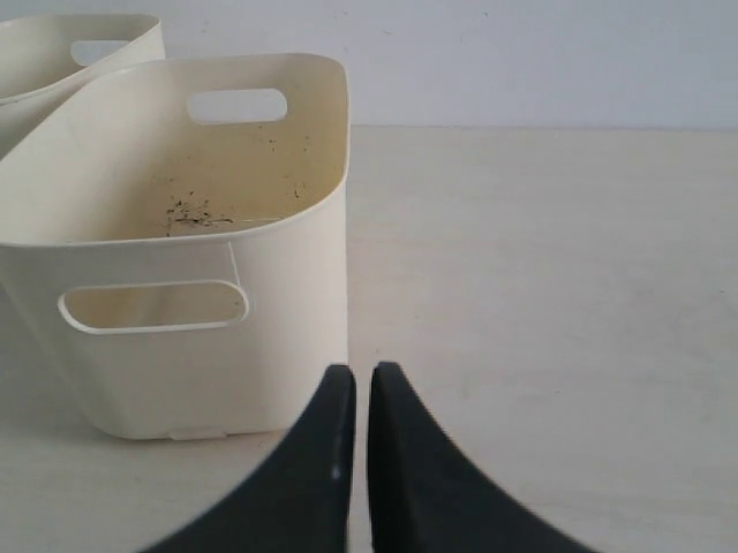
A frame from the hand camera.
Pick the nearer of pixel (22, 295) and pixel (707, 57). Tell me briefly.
Going with pixel (22, 295).
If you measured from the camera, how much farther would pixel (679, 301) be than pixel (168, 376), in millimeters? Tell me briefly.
120 mm.
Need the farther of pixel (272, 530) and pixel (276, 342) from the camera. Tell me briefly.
Pixel (276, 342) is further away.
